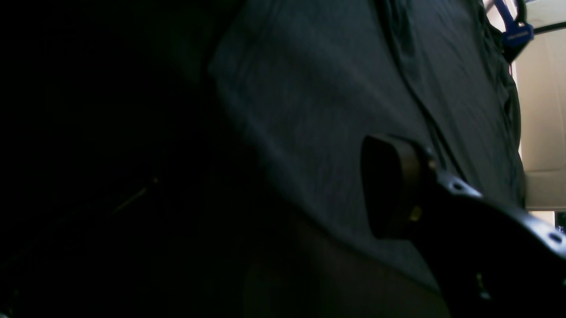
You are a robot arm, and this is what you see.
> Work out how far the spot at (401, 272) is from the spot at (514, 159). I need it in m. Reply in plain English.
About 0.606 m, straight-line.
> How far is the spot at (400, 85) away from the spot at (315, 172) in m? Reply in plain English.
About 0.149 m, straight-line.
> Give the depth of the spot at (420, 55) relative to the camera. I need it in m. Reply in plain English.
Maybe 0.282 m.
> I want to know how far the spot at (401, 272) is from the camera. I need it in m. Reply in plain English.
Roughly 0.205 m from the viewpoint.
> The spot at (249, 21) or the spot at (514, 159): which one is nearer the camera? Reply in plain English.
The nearer one is the spot at (249, 21).
